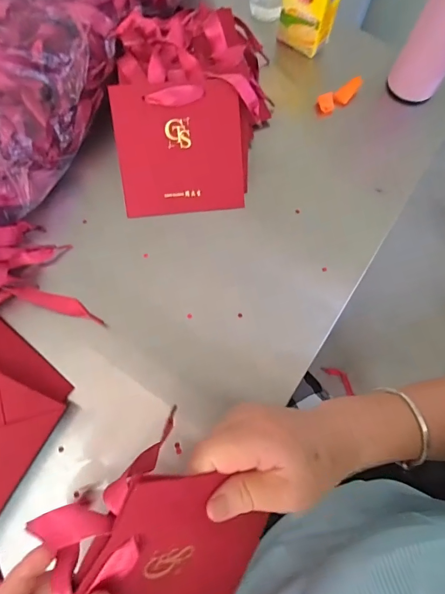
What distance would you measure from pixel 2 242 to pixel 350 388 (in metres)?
1.045

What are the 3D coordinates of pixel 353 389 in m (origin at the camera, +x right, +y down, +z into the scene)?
(0.406, 0.284, 1.145)

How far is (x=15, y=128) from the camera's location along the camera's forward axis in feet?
1.175

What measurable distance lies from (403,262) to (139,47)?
1.063 meters

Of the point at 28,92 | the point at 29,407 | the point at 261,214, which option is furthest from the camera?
the point at 261,214

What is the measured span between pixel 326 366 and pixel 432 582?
994mm

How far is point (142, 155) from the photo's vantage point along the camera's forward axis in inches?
15.81

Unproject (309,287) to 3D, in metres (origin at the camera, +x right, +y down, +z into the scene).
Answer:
(0.226, -0.028, 0.935)

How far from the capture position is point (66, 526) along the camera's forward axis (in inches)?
8.51

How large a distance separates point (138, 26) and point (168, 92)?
95 millimetres

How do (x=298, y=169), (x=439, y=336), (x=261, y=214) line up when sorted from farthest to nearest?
(x=439, y=336) > (x=261, y=214) > (x=298, y=169)

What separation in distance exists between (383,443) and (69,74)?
0.473 metres

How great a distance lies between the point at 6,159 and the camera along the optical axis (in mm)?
358

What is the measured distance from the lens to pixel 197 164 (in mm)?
411

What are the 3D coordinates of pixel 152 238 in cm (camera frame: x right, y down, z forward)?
(-17.8, -15.1, 92.4)

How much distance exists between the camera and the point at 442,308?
1.194 metres

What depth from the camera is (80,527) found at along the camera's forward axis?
0.217 meters

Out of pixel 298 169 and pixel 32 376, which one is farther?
pixel 298 169

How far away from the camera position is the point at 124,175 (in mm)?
406

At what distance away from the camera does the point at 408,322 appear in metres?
1.211

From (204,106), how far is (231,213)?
1.846 ft

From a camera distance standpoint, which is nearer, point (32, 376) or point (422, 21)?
point (32, 376)

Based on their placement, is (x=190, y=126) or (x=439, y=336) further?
(x=439, y=336)
